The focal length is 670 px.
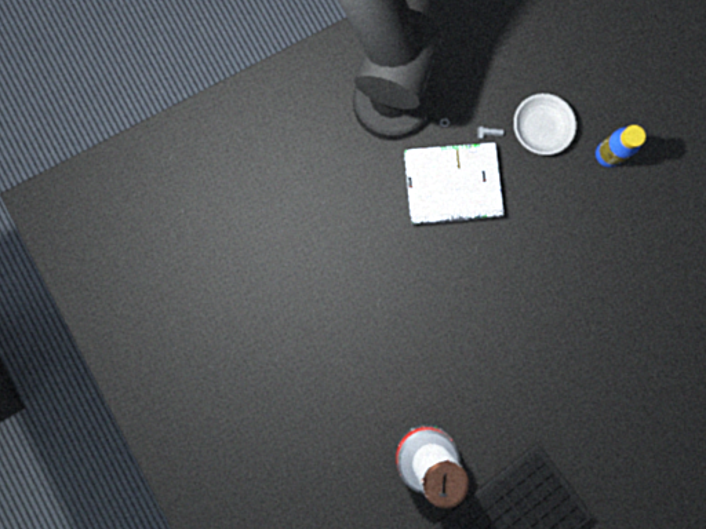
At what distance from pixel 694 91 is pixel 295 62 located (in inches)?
24.51

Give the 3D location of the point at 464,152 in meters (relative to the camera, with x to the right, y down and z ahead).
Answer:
(0.166, -0.168, 1.002)

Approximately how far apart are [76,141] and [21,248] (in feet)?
1.015

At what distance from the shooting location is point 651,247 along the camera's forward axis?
1008 millimetres

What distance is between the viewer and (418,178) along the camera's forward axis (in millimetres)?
998

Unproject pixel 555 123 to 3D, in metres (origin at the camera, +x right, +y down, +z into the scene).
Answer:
(0.311, -0.217, 1.026)

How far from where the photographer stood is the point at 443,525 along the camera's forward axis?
949 mm

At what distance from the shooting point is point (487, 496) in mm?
950

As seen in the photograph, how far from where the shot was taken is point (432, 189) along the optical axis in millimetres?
996

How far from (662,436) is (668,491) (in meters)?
0.079

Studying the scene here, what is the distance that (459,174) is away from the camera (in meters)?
0.998

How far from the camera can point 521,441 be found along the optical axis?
0.976 meters

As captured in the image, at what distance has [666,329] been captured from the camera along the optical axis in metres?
0.994

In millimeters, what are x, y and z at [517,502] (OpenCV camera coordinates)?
(236, 339, 953)

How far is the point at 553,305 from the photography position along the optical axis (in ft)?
3.275
